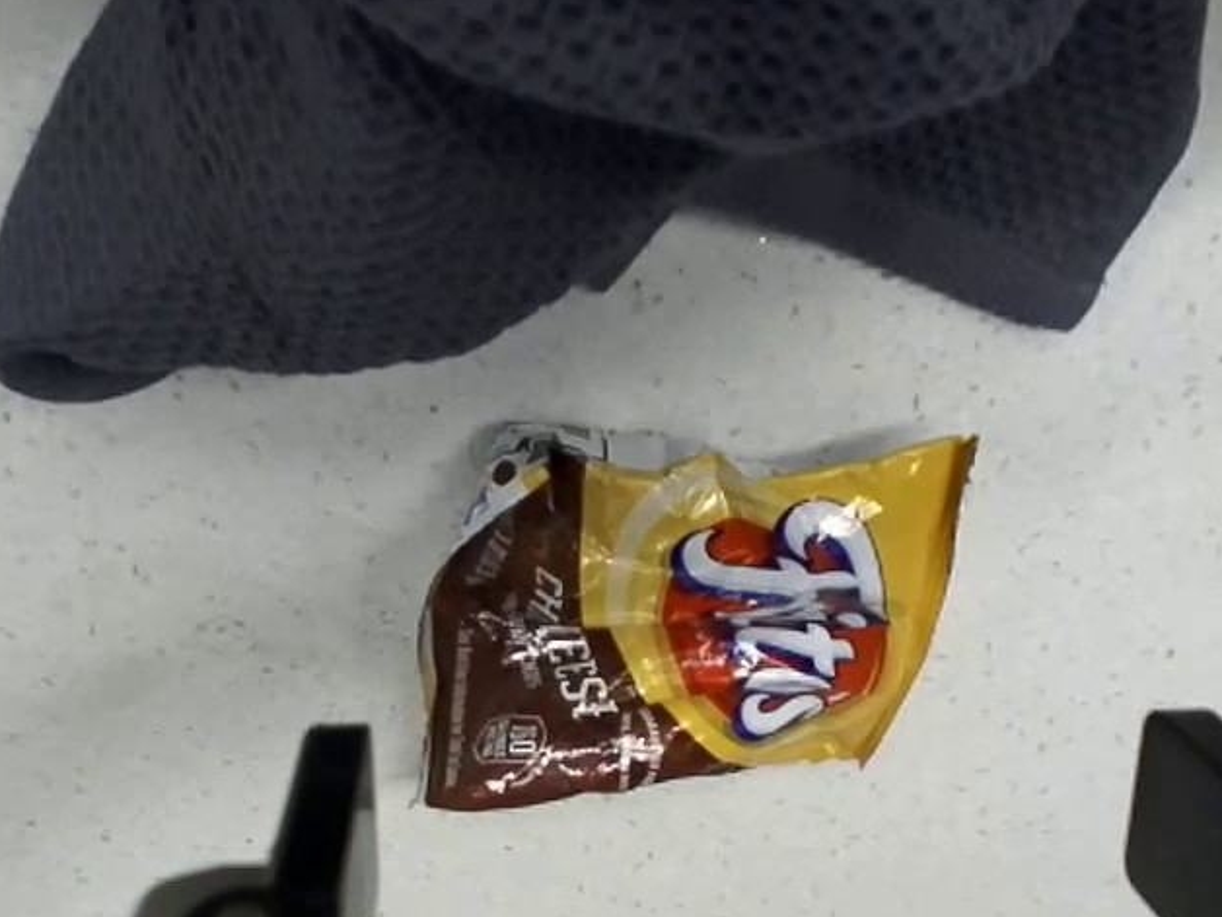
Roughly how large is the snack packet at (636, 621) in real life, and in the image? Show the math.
Real span: about 12.1 cm
Endpoints: (425, 614), (931, 631)
Span in the image = sqrt((931 - 425)^2 + (631 - 614)^2) = 506 px
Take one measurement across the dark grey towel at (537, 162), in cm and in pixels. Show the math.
Real span: about 22.2 cm
Endpoints: (28, 162), (1174, 162)
Span in the image = 1174 - 28 = 1146 px
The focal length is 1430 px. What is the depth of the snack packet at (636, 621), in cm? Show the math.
Depth = focal length * real span / span in the image = 1430 * 12.1 / 506 = 34.2 cm
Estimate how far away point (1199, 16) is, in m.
0.247
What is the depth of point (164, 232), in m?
0.256
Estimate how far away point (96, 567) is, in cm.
35.7
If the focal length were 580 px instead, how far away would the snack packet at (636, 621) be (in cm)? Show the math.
Depth = focal length * real span / span in the image = 580 * 12.1 / 506 = 13.9 cm
